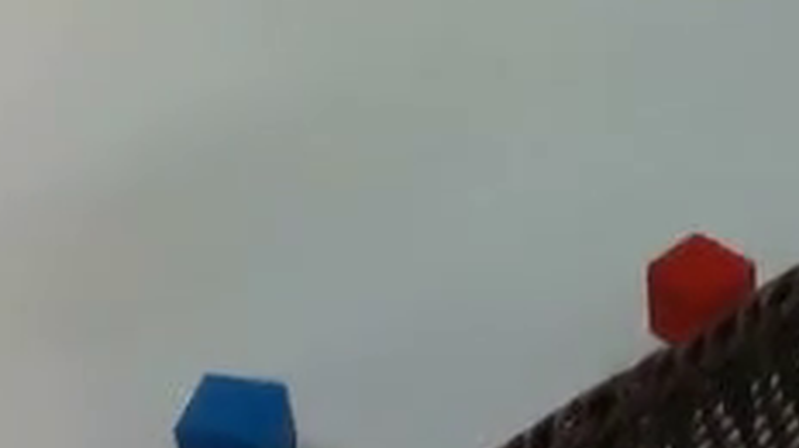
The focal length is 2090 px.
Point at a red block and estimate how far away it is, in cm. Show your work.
Position in the image: (704, 273)
Endpoints: (649, 314), (737, 255)
Apparent size = sqrt((737 - 649)**2 + (314 - 255)**2) = 106 px
True size ~ 3.7 cm
Depth = focal length * true size / apparent size = 2090 * 3.7 / 106 = 73.0 cm
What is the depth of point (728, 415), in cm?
63.2
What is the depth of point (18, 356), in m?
0.751
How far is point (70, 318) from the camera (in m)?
0.767
